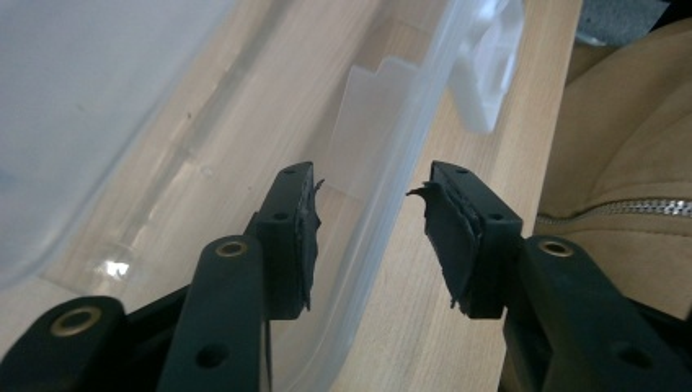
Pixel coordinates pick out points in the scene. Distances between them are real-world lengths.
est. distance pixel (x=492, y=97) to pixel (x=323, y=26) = 4.6 in
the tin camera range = no tin visible
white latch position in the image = (x=488, y=69)
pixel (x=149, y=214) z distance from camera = 6.5 in
